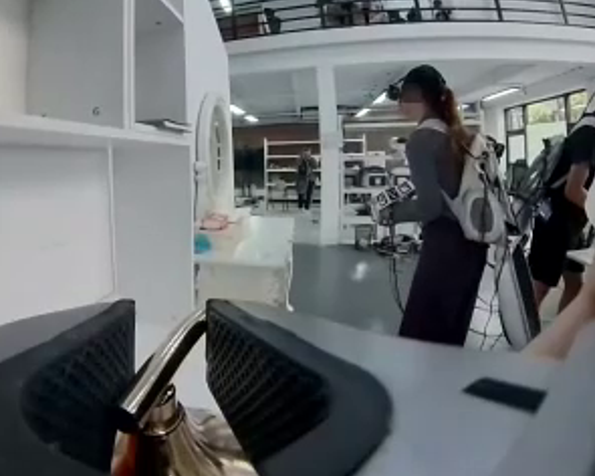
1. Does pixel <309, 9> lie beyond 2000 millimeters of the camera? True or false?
true
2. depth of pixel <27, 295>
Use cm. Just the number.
46.7
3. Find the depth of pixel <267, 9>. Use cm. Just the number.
419.5
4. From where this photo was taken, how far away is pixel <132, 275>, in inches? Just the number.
31.4
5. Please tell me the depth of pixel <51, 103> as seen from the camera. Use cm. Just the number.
38.3
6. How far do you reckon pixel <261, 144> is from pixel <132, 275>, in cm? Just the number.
483.7
